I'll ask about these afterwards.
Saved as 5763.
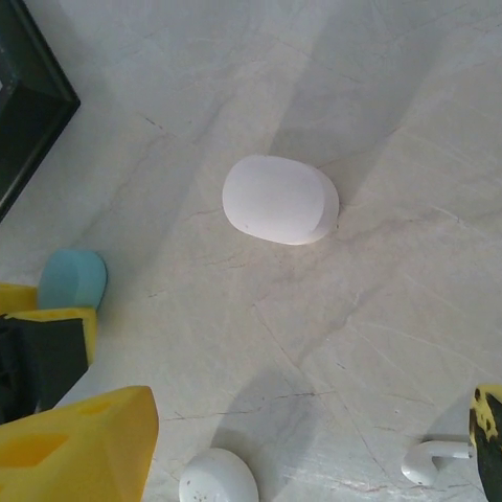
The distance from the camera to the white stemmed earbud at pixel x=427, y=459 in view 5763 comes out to 7.2 inches.
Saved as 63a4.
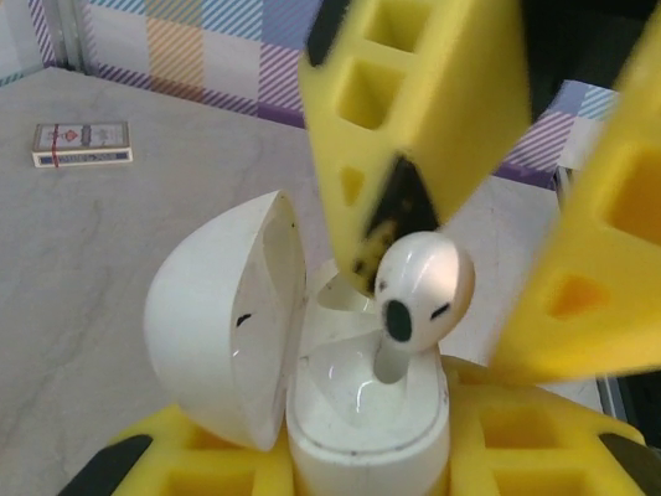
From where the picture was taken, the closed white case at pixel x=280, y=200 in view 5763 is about 7.7 inches away.
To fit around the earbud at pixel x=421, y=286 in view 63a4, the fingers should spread 0.5 inches.
